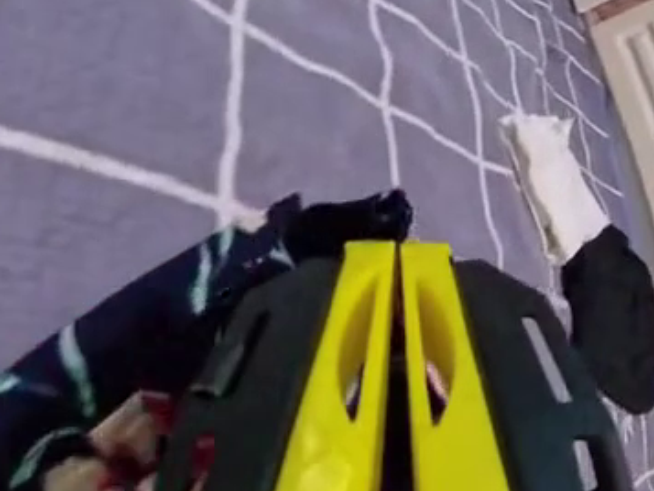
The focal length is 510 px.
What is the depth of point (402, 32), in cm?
59.1
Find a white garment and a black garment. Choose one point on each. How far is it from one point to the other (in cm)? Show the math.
White garment: at (565, 207), depth: about 80.5 cm
Black garment: at (607, 286), depth: about 86.7 cm
Offset in the image plane: about 16.8 cm
Depth offset = 86.7 - 80.5 = 6.2 cm
Straight-line distance = sqrt(offset in the image plane^2 + depth offset^2) = sqrt(16.8^2 + 6.2^2) = 17.9 cm
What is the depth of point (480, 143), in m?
0.665
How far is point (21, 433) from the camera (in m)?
0.183
